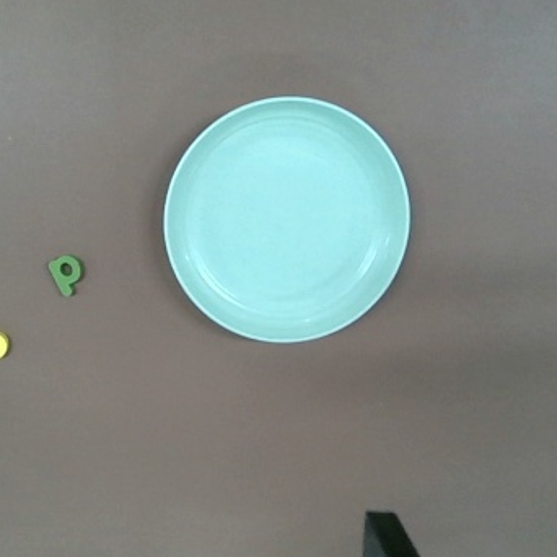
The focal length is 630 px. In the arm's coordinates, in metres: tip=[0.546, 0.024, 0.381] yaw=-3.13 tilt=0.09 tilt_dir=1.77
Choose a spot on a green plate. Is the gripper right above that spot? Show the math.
Green plate: pixel (289, 219)
Spot straight below the gripper: (199, 275)
Error right in the image ≈ 0.076 m
Error up in the image ≈ 0.045 m
Image right, in the arm's axes = (cos(yaw), sin(yaw)) = (cos(-3.13), sin(-3.13)) = (-1.000, -0.012)
Image up, in the arm's axes = (-sin(yaw), cos(yaw)) = (0.012, -1.000)
Move = error right · image right + error up · image up = 0.076 · (-1.000, -0.012) + 0.045 · (0.012, -1.000) = (-0.075, -0.046) m
Goal = tip + move = (0.546, 0.024) + (-0.075, -0.046) = (0.471, -0.022) m
Length of the move = √((-0.075)² + (-0.046)²) = 0.088 m
Lined up (within 0.02 m)? 0.088 ≥ 0.02, so no
